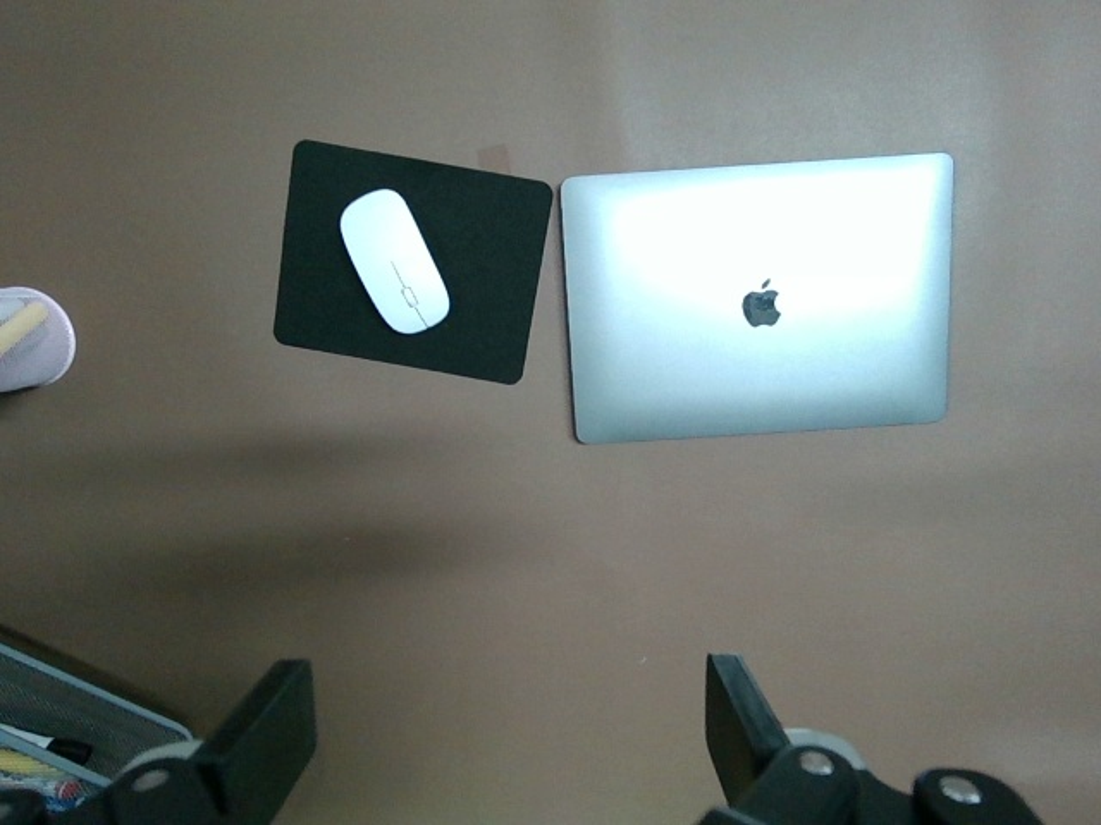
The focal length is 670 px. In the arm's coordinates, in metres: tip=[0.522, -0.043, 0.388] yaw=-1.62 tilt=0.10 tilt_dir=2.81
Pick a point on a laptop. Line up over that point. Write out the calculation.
Laptop: pixel (747, 299)
Spot straight below the gripper: (556, 407)
Error right in the image ≈ 0.154 m
Error up in the image ≈ 0.084 m
Image right, in the arm's axes = (cos(yaw), sin(yaw)) = (cos(-1.62), sin(-1.62)) = (-0.049, -0.999)
Image up, in the arm's axes = (-sin(yaw), cos(yaw)) = (0.999, -0.049)
Move = error right * image right + error up * image up = 0.154 * (-0.049, -0.999) + 0.084 * (0.999, -0.049) = (0.076, -0.158) m
New position = tip + move = (0.522, -0.043) + (0.076, -0.158) = (0.598, -0.201) m
Distance to move = sqrt(0.076^2 + (-0.158)^2) = 0.175 m
Lined up before moving (within 0.02 m)? 0.175 >= 0.02, so no
